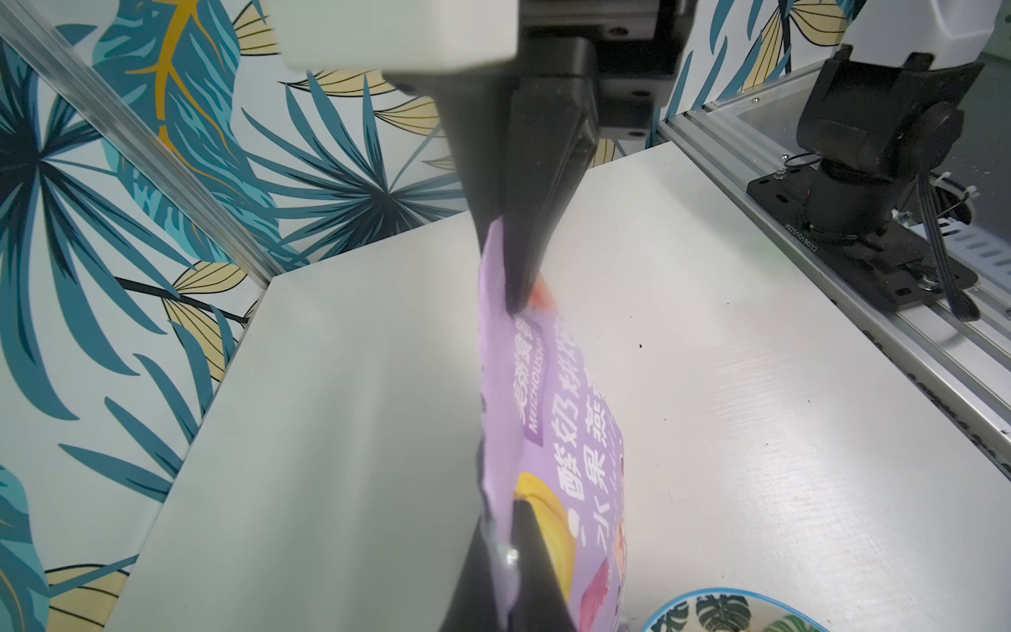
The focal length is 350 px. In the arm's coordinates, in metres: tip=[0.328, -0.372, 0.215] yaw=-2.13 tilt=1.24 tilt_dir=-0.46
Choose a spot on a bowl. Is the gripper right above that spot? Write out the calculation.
Bowl: pixel (716, 612)
Going straight down, the gripper lands at: (505, 513)
Error right in the image: about 0.068 m
Error up in the image: about -0.008 m
Image right, in the arm's axes = (cos(yaw), sin(yaw)) = (cos(-2.13), sin(-2.13)) = (-0.531, -0.848)
Image up, in the arm's axes = (-sin(yaw), cos(yaw)) = (0.848, -0.531)
Move = error right * image right + error up * image up = 0.068 * (-0.531, -0.848) + (-0.008) * (0.848, -0.531) = (-0.043, -0.053) m
New position = tip + move = (0.328, -0.372) + (-0.043, -0.053) = (0.285, -0.425) m
Distance to move = sqrt((-0.043)^2 + (-0.053)^2) = 0.068 m
Lined up (within 0.02 m)? 0.068 >= 0.02, so no
